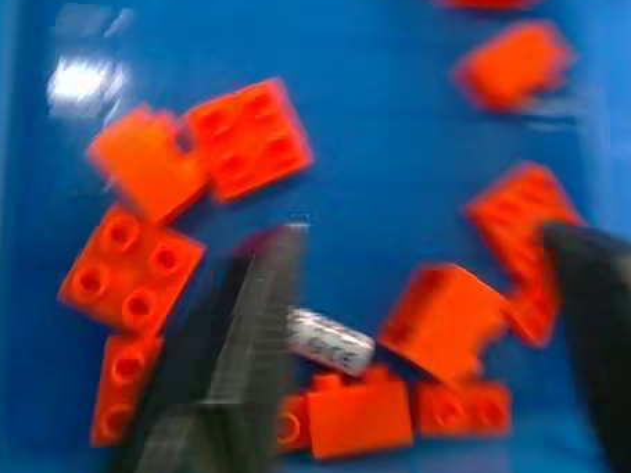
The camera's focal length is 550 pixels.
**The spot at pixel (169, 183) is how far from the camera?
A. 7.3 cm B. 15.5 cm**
B

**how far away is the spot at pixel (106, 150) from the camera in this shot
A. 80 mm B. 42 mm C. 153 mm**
C

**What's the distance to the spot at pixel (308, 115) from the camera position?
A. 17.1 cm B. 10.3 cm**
A

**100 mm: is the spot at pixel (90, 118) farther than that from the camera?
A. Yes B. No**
A

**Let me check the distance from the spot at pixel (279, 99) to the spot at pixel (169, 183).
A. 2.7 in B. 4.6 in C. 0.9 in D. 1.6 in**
D

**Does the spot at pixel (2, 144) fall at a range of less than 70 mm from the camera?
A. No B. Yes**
A

